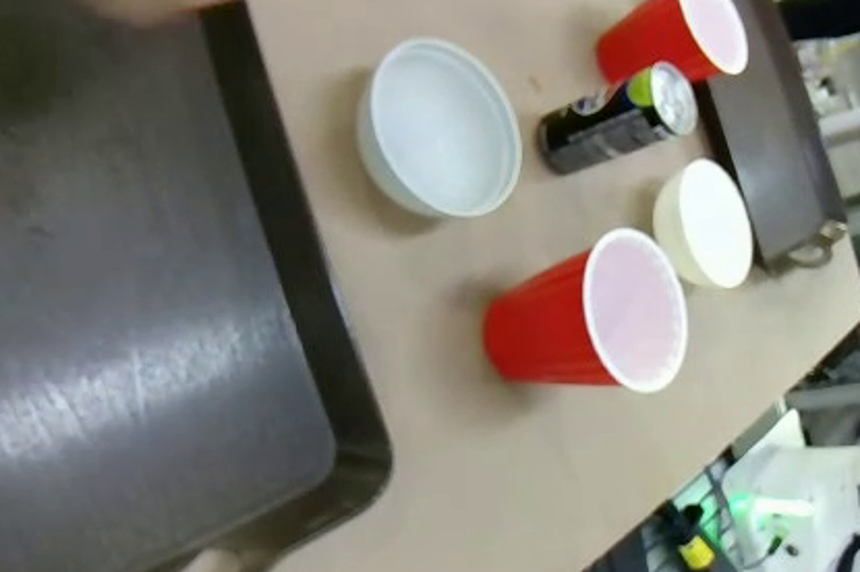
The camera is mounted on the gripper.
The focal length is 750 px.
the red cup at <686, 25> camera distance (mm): 552
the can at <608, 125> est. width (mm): 47
